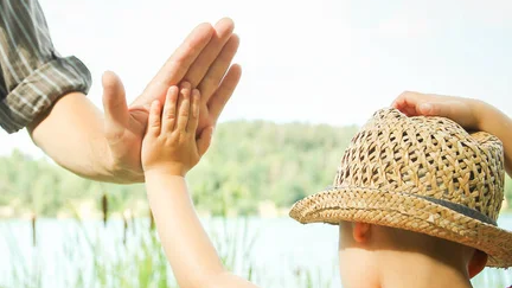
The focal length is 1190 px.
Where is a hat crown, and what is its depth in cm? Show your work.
Pixel: (426, 161)
Edge pixels: (349, 147), (504, 176)
Size in pixels = √((504 − 349)² + (176 − 147)²) = 158 px
Physical size ≈ 17.1 cm
Depth = focal length × physical size ÷ size in pixels = 1190 × 17.1 ÷ 158 = 128.8 cm
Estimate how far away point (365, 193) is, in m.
1.26
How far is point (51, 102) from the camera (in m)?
1.45
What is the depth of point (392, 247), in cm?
127.4
